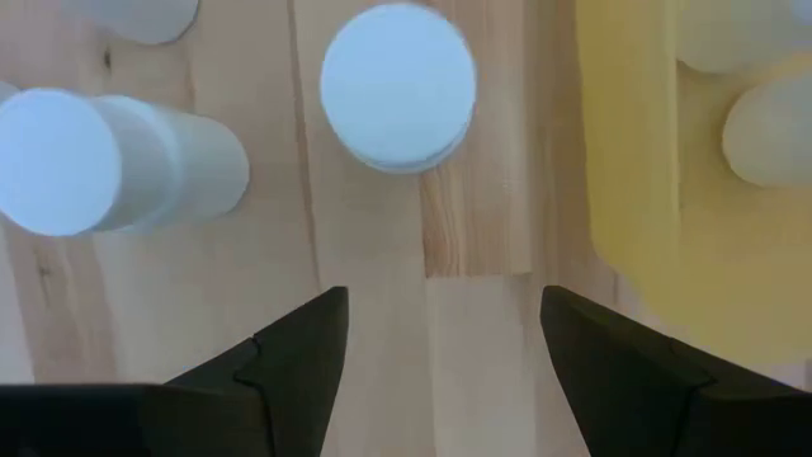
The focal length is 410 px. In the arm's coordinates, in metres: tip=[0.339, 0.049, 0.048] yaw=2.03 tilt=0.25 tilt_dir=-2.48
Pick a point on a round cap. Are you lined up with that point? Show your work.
Round cap: pixel (399, 70)
Going straight down, the gripper lands at: (440, 259)
Error right in the picture ≈ -0.011 m
Error up in the picture ≈ 0.056 m
Picture right, in the arm's axes = (cos(yaw), sin(yaw)) = (cos(2.03), sin(2.03)) = (-0.443, 0.896)
Picture up, in the arm's axes = (-sin(yaw), cos(yaw)) = (-0.896, -0.443)
Move = error right × picture right + error up × picture up = -0.011 × (-0.443, 0.896) + 0.056 × (-0.896, -0.443) = (-0.045, -0.035) m
New position = tip + move = (0.339, 0.049) + (-0.045, -0.035) = (0.294, 0.014) m
Length of the move = √((-0.045)² + (-0.035)²) = 0.057 m
Lined up (within 0.02 m)? 0.057 ≥ 0.02, so no
